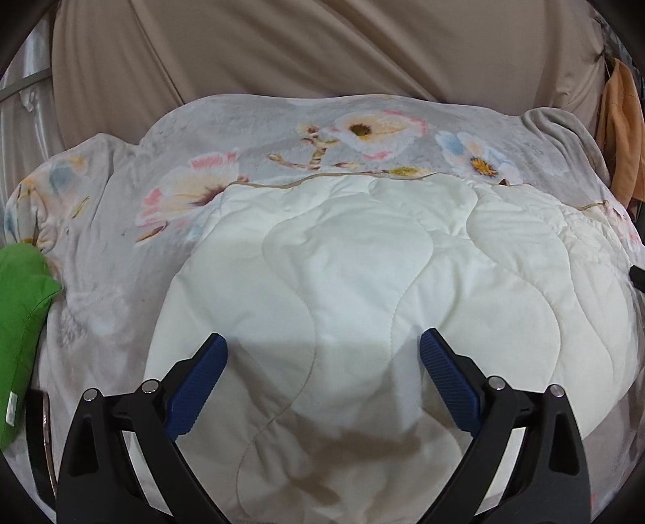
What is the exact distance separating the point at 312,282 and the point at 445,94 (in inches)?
25.34

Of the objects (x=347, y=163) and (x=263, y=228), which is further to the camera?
(x=347, y=163)

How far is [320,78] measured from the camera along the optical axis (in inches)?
17.41

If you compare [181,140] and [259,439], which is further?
[181,140]

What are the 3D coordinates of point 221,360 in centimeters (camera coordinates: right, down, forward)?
(-4.7, 4.5, 10.6)

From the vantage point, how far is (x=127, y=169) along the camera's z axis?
37.4 centimetres

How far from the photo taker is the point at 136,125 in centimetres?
43.7

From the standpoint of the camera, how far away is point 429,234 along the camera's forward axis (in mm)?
144

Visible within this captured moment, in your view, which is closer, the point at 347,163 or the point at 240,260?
the point at 240,260

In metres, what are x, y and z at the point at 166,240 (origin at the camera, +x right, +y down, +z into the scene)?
(-0.187, -0.030, 0.257)

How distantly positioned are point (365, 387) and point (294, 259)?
0.076 m

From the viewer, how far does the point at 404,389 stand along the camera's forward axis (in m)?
0.102

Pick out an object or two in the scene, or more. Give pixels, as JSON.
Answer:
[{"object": "tan curtain", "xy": [282, 48]}]

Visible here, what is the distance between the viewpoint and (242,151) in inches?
14.48

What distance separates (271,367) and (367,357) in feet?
0.149

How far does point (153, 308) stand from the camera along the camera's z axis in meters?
0.193

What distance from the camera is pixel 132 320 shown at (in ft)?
0.603

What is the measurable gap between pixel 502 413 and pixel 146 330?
246mm
